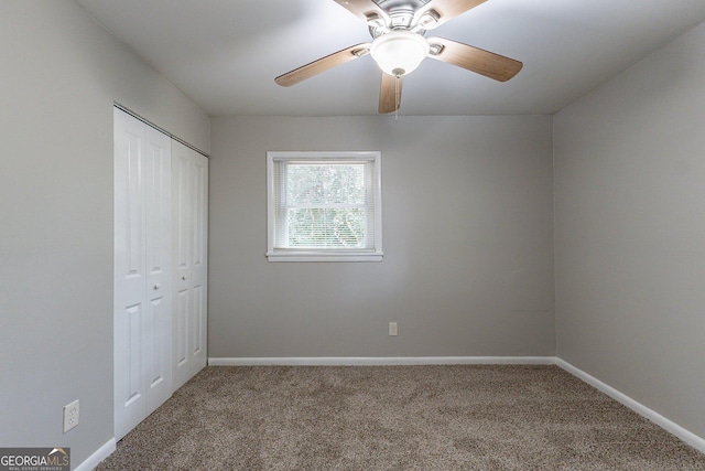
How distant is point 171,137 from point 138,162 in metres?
0.50

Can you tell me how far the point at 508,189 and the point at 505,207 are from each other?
18cm

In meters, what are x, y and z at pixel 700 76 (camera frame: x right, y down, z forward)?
(1.91, -0.87, 1.97)

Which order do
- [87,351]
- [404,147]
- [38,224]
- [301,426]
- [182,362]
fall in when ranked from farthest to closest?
[404,147], [182,362], [301,426], [87,351], [38,224]

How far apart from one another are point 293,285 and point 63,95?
2204 mm

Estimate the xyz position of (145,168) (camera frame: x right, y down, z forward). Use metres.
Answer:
(-1.36, -0.44, 2.35)

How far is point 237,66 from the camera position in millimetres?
2410

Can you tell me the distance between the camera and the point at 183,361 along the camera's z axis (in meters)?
2.89

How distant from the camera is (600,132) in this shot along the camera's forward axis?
8.89ft

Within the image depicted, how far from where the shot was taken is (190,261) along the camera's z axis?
3000 millimetres

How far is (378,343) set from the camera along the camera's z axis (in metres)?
3.37

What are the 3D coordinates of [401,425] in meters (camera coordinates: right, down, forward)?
(0.31, 1.19, 2.24)

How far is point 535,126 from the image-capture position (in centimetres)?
336

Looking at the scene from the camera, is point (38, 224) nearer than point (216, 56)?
Yes

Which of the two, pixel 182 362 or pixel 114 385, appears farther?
pixel 182 362

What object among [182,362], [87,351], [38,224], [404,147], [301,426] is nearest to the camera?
[38,224]

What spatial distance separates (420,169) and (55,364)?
2.93m

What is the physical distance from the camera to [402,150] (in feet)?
11.1

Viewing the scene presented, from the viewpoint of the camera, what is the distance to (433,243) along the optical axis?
3379mm

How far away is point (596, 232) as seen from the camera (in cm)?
277

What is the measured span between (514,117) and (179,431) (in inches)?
144

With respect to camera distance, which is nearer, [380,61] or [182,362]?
[380,61]

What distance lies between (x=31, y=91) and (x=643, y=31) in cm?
308
